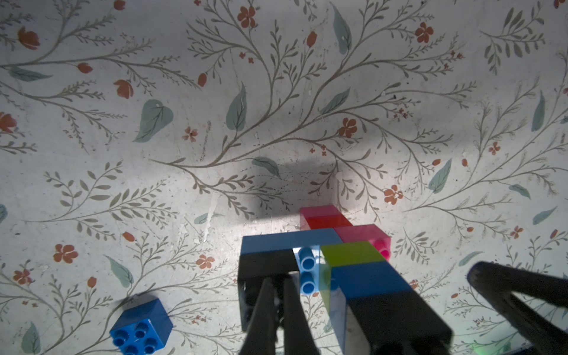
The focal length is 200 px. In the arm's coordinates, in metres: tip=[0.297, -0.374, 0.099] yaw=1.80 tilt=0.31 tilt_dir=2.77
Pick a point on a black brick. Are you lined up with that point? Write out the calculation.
Black brick: pixel (264, 267)
Where the gripper would land: (267, 218)
Error right in the picture ≈ -0.008 m
Error up in the picture ≈ 0.008 m, ignoring height (the point only appears below the landing spot because of the viewpoint)
Picture right, in the arm's axes = (cos(yaw), sin(yaw)) = (cos(1.80), sin(1.80)) = (-0.227, 0.974)
Picture up, in the arm's axes = (-sin(yaw), cos(yaw)) = (-0.974, -0.227)
Move = error right · picture right + error up · picture up = -0.008 · (-0.227, 0.974) + 0.008 · (-0.974, -0.227) = (-0.006, -0.010) m
Target = tip + move = (0.297, -0.374) + (-0.006, -0.010) = (0.291, -0.384) m
Distance to move = √((-0.006)² + (-0.010)²) = 0.012 m
Lined up (within 0.02 m)? 0.012 < 0.02, so yes
